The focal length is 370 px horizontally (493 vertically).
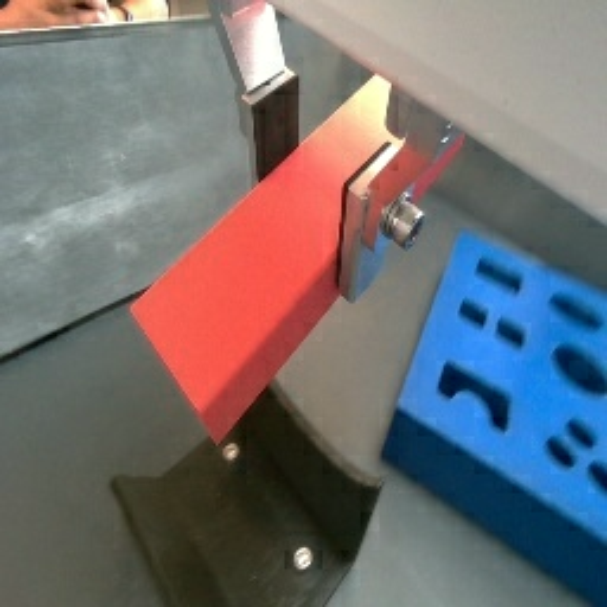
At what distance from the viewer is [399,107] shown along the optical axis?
0.364 ft

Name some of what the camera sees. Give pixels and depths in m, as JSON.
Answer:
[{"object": "board", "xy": [508, 406], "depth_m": 0.275}, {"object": "fixture", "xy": [240, 525], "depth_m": 0.244}]

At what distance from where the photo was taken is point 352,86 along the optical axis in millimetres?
586

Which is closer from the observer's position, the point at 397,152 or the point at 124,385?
the point at 397,152

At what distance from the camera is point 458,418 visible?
261mm

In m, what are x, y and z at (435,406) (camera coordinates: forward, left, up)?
(0.265, -0.099, -0.056)

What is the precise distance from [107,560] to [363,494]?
16.3 cm

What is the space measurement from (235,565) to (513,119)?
0.767 feet

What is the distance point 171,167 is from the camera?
405 mm

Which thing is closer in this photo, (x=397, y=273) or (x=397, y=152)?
(x=397, y=152)

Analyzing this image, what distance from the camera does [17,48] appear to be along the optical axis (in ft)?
1.116

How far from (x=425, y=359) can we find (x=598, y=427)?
12.6cm

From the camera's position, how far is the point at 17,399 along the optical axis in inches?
11.41

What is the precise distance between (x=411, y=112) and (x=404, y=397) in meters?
0.190

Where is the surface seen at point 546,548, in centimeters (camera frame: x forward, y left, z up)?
(24.3, -16.6, -12.2)

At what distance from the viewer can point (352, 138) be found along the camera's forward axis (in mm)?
152

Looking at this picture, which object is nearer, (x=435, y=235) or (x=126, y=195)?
(x=126, y=195)

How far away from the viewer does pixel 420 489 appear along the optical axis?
28.0cm
